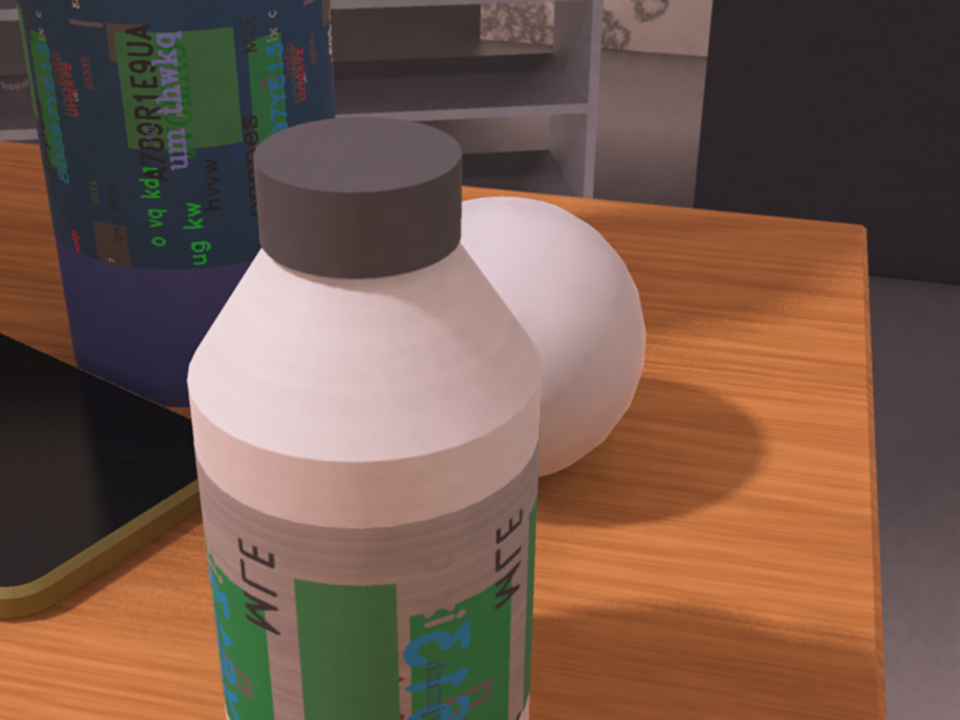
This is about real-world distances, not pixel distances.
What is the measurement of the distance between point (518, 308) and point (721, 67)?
5.092ft

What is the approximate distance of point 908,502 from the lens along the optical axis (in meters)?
1.392

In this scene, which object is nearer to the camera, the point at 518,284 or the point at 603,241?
the point at 518,284

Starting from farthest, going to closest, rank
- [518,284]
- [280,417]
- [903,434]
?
[903,434] > [518,284] > [280,417]

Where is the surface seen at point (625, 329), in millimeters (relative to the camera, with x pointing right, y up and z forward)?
(32, 7, 295)

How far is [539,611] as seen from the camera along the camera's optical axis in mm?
282

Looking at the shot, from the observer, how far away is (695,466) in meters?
0.329

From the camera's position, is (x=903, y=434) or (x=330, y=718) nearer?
(x=330, y=718)

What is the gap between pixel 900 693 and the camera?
1.150 meters

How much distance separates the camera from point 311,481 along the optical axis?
0.624 ft

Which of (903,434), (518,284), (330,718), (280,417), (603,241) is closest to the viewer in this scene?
(280,417)

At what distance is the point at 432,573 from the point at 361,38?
2.716 meters

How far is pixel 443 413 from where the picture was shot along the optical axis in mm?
191

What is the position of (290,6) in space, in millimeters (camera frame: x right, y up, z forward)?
(-44, 83, 315)

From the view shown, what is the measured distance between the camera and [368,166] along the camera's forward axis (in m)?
0.190

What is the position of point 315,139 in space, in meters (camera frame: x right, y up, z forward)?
(-0.024, 0.033, 0.199)

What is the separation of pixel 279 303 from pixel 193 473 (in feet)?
0.421

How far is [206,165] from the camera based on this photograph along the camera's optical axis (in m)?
0.319

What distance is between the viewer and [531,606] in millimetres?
229

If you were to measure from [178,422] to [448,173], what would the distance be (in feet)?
0.533

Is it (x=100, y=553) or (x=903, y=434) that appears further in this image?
(x=903, y=434)

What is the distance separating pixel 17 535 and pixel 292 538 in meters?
0.118
